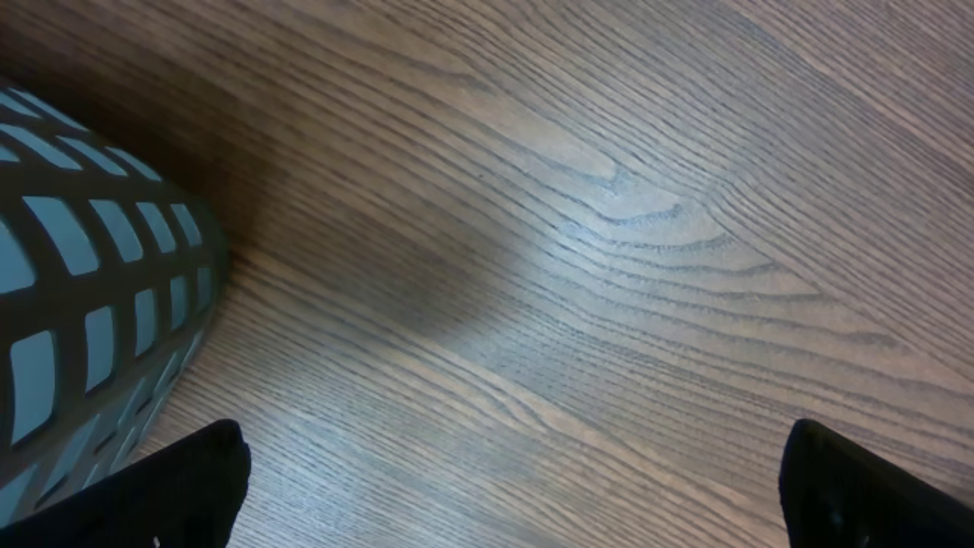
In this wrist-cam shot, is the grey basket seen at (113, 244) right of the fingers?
Nope.
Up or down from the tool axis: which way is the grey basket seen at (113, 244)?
Up.
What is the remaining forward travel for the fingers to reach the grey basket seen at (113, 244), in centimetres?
~5.0 cm.
